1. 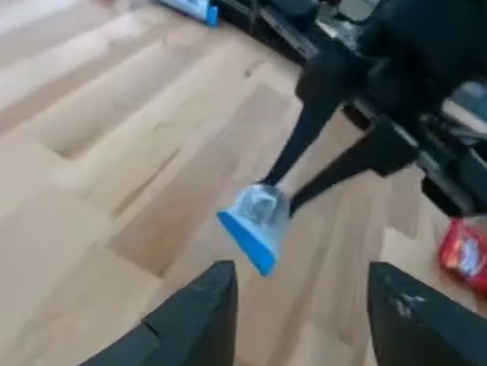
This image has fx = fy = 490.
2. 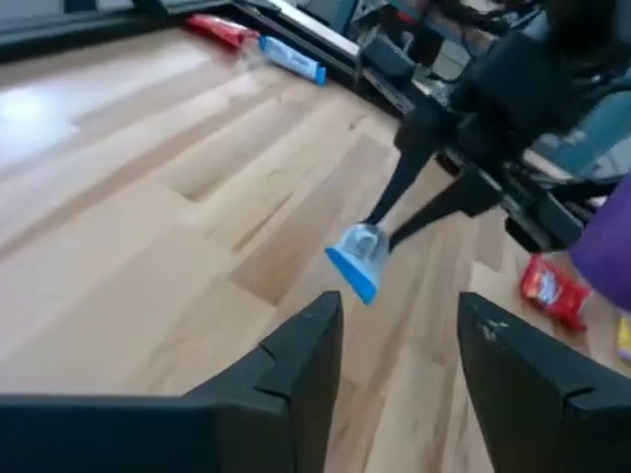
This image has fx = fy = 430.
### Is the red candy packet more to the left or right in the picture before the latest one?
right

